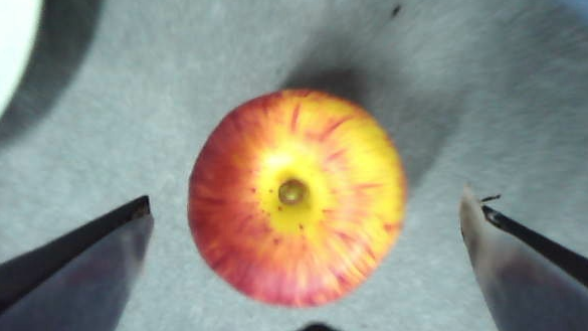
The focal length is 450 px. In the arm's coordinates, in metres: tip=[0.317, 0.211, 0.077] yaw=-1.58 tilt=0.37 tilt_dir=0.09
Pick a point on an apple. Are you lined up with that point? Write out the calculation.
Apple: at (296, 195)
Going straight down, the gripper lands at: (310, 208)
Gap right in the picture ≈ -0.004 m
Gap up in the picture ≈ 0.003 m
Picture right, in the arm's axes = (cos(yaw), sin(yaw)) = (cos(-1.58), sin(-1.58)) = (-0.009, -1.000)
Picture up, in the arm's axes = (-sin(yaw), cos(yaw)) = (1.000, -0.009)
Move = gap right × picture right + gap up × picture up = -0.004 × (-0.009, -1.000) + 0.003 × (1.000, -0.009) = (0.003, 0.004) m
Goal = tip + move = (0.317, 0.211) + (0.003, 0.004) = (0.320, 0.215) m
Distance to move = √(0.003² + 0.004²) = 0.005 m
Lined up (within 0.02 m)? 0.005 < 0.02, so yes
